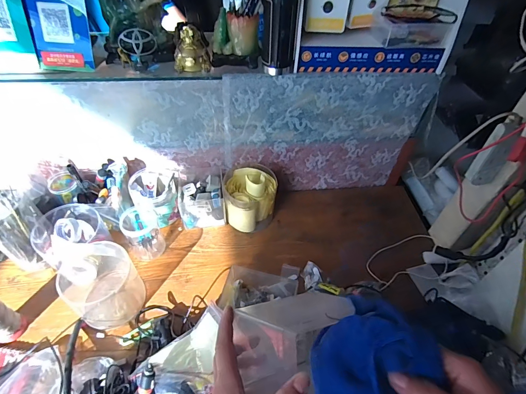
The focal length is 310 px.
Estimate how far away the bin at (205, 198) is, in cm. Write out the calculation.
Endpoints: (210, 174), (216, 226)
True span ≈ 13.2 cm
Span in pixels = √((216 − 210)² + (226 − 174)²) = 52 px
Distance from the camera = focal length × true span / span in pixels = 310 × 13.2 / 52 = 78.7 cm
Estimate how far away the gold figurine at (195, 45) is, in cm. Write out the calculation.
Endpoints: (191, 23), (191, 72)
True span ≈ 9.7 cm
Span in pixels = 72 − 23 = 49 px
Distance from the camera = focal length × true span / span in pixels = 310 × 9.7 / 49 = 61.4 cm
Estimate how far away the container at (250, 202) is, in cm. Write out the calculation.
Endpoints: (250, 164), (250, 232)
True span ≈ 16.9 cm
Span in pixels = 232 − 164 = 68 px
Distance from the camera = focal length × true span / span in pixels = 310 × 16.9 / 68 = 77.0 cm
